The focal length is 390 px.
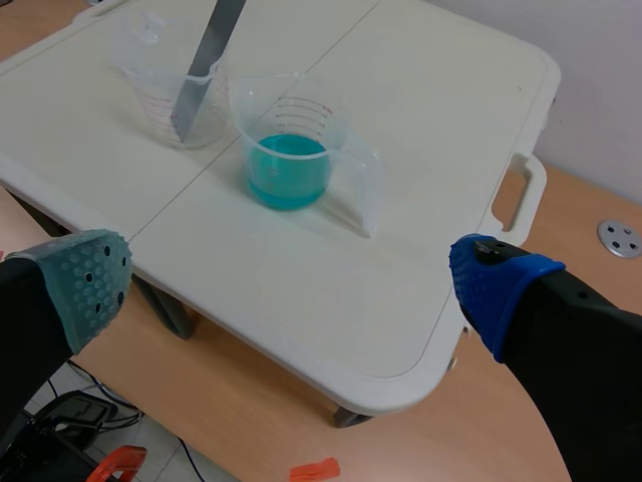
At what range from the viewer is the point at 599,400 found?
6.6cm

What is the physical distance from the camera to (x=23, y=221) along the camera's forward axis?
0.572 meters

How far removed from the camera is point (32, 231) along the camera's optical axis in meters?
0.565

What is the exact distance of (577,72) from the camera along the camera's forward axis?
0.617 m

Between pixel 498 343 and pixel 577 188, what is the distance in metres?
0.774

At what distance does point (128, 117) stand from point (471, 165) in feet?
1.213

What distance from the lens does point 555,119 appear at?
690 millimetres

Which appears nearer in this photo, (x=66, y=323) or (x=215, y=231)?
(x=66, y=323)

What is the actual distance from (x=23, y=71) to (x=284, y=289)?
1.240ft

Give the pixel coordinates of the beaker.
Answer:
(289,111)

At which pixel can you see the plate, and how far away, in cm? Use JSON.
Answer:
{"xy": [206, 60], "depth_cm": 34.5}

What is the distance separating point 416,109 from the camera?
468 mm

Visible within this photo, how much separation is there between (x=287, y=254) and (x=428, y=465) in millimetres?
334

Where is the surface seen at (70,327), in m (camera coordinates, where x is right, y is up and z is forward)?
(-0.058, -0.020, 0.089)

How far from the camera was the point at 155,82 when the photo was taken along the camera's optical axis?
0.326m

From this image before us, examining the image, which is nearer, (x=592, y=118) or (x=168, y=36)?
(x=168, y=36)

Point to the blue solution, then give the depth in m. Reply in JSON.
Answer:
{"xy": [289, 174], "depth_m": 0.318}

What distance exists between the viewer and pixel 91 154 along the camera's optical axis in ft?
1.237

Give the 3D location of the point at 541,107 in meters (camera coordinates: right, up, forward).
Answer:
(0.276, 0.168, 0.500)
